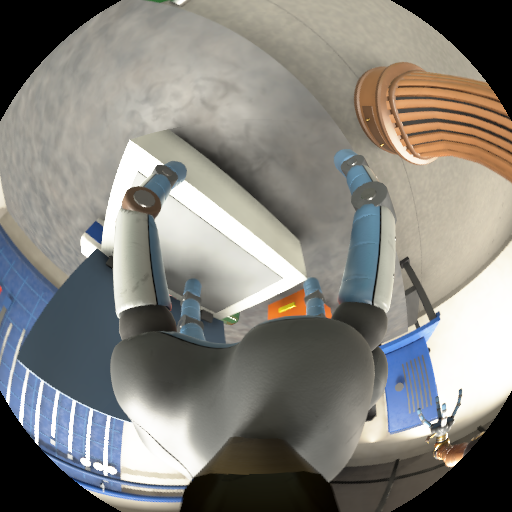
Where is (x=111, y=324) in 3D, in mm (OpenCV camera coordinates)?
(-181, 86, 153)

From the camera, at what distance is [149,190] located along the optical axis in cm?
7.8

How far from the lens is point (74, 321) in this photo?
0.110 metres

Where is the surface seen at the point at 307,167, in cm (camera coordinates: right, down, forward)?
(6.6, -11.4, 19.7)

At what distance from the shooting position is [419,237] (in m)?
1.217

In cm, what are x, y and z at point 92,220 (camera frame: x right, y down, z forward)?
(-35.9, -7.8, 25.7)

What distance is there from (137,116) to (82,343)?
0.285 meters

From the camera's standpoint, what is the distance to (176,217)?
163 millimetres

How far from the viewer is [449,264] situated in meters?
1.452

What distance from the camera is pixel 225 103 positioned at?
0.144 meters

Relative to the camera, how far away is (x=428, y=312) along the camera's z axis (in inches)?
38.64

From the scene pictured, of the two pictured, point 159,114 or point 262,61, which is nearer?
point 262,61

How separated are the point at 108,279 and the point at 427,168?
71.04 inches

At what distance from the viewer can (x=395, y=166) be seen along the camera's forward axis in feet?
2.722

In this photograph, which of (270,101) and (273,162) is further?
(273,162)

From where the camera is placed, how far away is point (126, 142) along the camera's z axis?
0.163m

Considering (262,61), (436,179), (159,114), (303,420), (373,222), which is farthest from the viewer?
(436,179)

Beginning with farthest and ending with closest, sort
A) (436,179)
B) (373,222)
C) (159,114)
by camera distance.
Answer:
(436,179)
(159,114)
(373,222)

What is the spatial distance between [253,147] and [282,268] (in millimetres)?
154

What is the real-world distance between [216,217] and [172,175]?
6.7 centimetres

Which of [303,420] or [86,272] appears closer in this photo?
[303,420]

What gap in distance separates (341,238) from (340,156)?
0.628 feet

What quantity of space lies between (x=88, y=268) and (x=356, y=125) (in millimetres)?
1277
